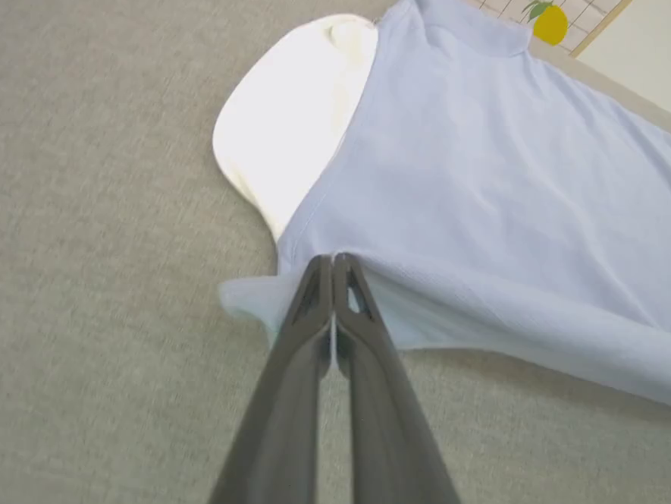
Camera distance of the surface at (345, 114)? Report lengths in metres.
roughly 0.232 m
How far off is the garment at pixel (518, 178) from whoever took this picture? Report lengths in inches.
roughly 10.4 in
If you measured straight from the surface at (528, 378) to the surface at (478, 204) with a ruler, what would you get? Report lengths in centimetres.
roughly 10.7 cm
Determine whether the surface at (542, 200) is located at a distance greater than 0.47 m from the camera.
nope
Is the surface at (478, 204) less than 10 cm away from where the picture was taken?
nope
